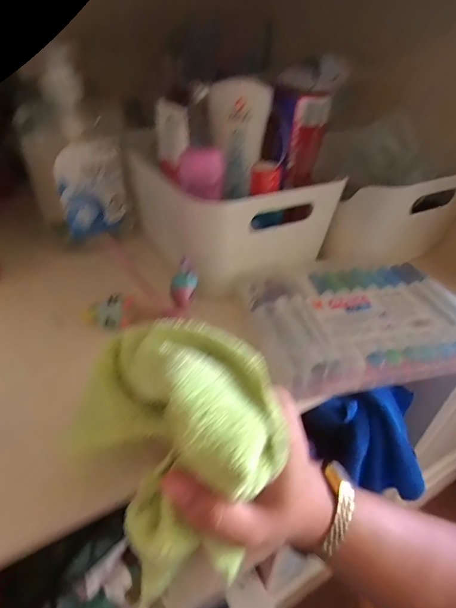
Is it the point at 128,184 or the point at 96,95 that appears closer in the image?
the point at 128,184

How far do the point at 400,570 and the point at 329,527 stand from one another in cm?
7.8

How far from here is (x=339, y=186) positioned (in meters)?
0.340

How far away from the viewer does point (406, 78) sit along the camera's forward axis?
1.782 feet

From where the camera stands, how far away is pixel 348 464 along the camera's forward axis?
43.5cm

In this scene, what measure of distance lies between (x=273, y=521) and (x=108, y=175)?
0.341 metres

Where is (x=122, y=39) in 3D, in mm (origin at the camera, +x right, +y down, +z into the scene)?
(-161, -403, 551)

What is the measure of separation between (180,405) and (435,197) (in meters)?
0.350

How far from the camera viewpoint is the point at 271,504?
174 millimetres

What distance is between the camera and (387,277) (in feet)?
1.137

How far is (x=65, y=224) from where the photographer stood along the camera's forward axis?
1.242 feet

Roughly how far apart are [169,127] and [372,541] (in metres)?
0.361

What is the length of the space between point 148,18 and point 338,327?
52.1 cm

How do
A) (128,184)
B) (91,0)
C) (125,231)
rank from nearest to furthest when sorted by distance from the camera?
(128,184) < (125,231) < (91,0)

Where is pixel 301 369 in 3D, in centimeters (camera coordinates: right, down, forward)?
(5.3, 4.8, 26.4)

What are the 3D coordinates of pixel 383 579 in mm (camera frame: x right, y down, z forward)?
(104, 184, 242)

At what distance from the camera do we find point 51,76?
1.069 ft

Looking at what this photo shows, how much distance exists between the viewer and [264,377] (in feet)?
0.568

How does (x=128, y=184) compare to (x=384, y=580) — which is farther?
(x=128, y=184)

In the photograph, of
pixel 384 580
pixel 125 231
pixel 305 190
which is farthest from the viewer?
pixel 125 231

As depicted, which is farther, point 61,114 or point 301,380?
point 61,114

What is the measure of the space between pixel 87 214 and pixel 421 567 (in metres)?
0.414

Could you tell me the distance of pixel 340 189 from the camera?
1.124 feet
